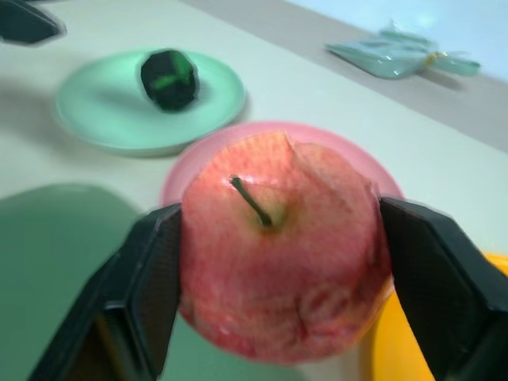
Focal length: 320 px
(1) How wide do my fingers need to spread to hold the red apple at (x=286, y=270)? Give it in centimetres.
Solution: Best guess: 5.8 cm.
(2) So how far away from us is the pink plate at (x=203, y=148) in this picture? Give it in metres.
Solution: Around 0.294 m.
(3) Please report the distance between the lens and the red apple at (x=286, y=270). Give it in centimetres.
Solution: Close to 8.0 cm.
